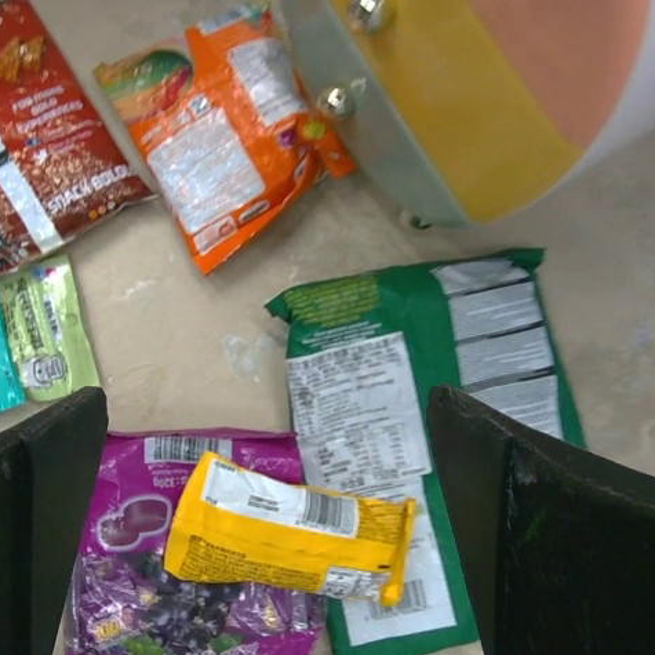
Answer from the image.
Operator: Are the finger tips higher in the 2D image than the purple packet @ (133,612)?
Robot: yes
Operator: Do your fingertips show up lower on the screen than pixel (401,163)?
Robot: yes
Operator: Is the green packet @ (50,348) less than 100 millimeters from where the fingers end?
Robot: no
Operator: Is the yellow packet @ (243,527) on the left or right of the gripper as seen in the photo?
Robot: left
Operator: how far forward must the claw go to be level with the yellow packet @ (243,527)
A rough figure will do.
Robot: 14 millimeters
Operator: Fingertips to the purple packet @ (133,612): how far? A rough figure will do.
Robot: 189 millimeters
